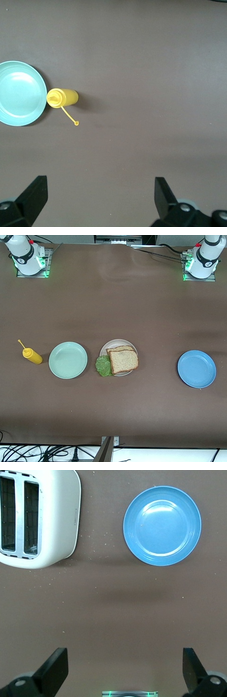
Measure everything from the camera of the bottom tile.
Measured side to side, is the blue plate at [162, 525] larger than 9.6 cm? Yes.
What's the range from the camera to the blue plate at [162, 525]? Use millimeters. 512 mm.
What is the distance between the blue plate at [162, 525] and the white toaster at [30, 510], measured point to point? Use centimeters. 30 cm.
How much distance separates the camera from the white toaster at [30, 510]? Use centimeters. 37 cm.
